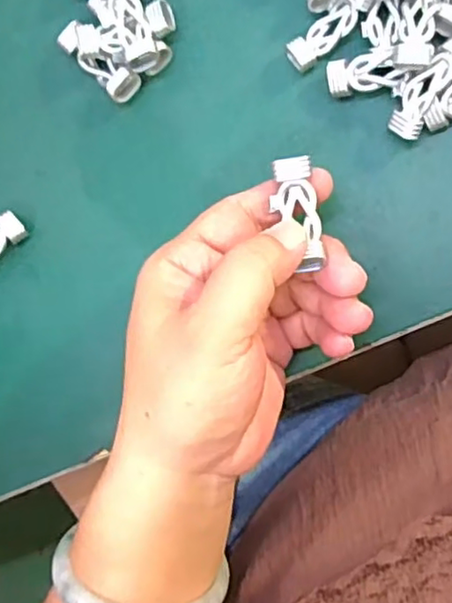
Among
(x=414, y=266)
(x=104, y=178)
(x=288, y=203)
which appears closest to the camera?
(x=288, y=203)

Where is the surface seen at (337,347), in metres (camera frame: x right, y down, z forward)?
(0.043, 0.018, 0.238)

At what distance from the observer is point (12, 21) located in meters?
0.317

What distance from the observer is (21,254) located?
31.2cm

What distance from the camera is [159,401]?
216 mm

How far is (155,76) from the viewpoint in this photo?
0.967 ft

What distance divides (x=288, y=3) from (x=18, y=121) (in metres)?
0.141

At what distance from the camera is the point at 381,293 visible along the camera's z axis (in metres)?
0.270

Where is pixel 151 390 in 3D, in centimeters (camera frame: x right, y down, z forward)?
(-2.5, 3.0, 21.8)

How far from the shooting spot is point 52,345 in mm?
309

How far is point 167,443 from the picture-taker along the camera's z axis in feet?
0.718

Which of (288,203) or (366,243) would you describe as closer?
(288,203)

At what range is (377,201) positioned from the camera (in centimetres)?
27.2

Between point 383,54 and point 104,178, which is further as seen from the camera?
point 104,178

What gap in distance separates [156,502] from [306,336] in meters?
0.086

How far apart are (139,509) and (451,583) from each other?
0.108 metres

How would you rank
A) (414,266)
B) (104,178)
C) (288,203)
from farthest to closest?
1. (104,178)
2. (414,266)
3. (288,203)

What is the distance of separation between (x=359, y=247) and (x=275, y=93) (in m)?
0.080

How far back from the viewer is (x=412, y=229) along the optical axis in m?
0.268

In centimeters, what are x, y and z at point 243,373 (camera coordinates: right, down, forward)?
(0.6, 2.4, 21.3)

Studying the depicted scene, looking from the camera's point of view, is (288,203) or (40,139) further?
(40,139)

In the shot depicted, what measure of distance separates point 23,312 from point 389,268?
173mm
